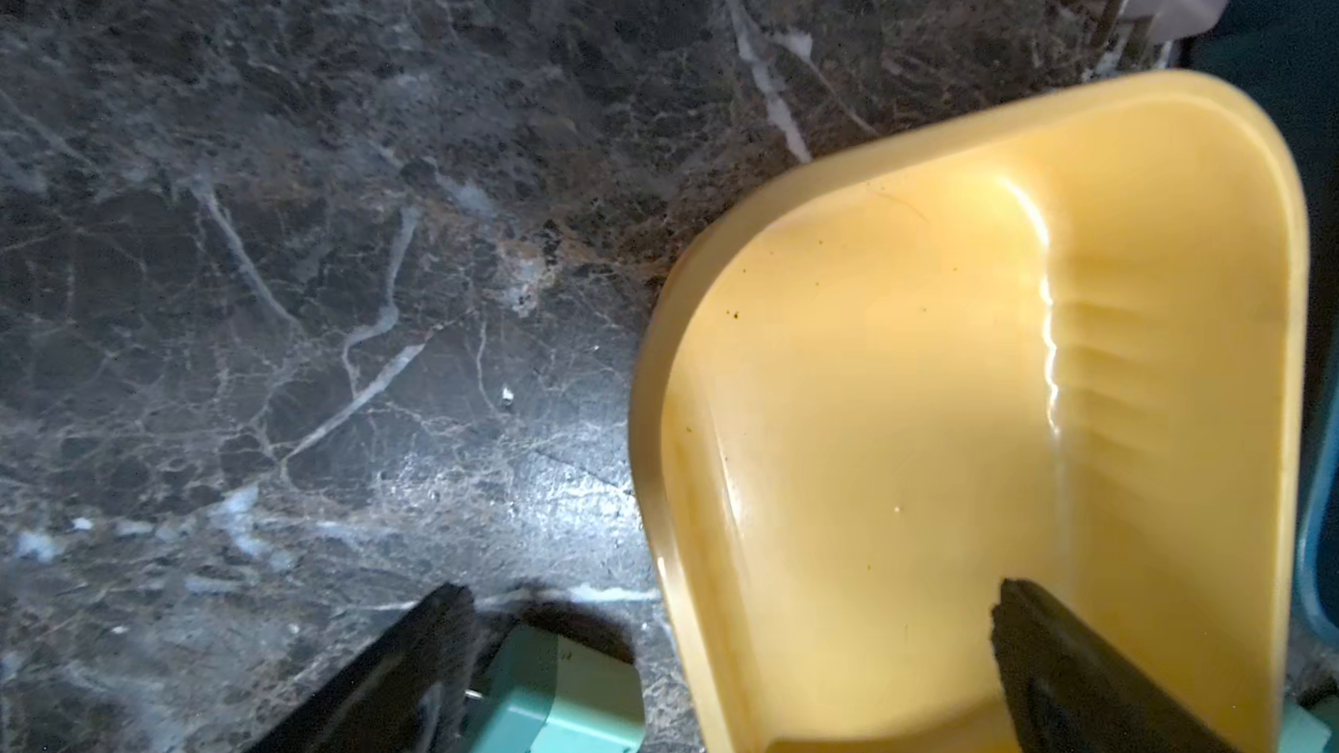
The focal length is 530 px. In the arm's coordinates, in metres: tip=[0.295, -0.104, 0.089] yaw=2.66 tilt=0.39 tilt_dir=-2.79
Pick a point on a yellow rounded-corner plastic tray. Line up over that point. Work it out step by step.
Yellow rounded-corner plastic tray: at (969, 375)
Spot straight below the gripper: (668, 446)
Error right in the image ≈ 0.106 m
Error up in the image ≈ 0.011 m
Image right, in the arm's axes = (cos(yaw), sin(yaw)) = (cos(2.66), sin(2.66)) = (-0.886, 0.463)
Image up, in the arm's axes = (-sin(yaw), cos(yaw)) = (-0.463, -0.886)
Move = error right × image right + error up × image up = 0.106 × (-0.886, 0.463) + 0.011 × (-0.463, -0.886) = (-0.099, 0.039) m
Goal = tip + move = (0.295, -0.104) + (-0.099, 0.039) = (0.196, -0.065) m
Length of the move = √((-0.099)² + 0.039²) = 0.106 m
Lined up already (within 0.02 m)? 0.106 ≥ 0.02, so no
